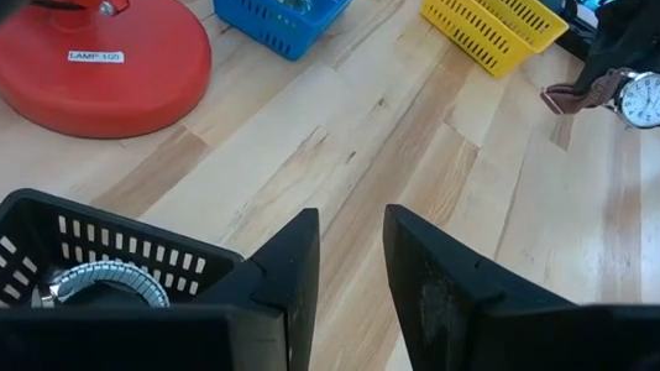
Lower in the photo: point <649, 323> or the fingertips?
point <649, 323>

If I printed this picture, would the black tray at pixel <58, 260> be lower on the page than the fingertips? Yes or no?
yes

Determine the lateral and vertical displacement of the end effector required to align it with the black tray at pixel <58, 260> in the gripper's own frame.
left: 14.9 cm / down: 7.0 cm

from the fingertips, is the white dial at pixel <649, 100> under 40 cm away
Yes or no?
yes

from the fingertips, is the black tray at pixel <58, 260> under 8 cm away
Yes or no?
no

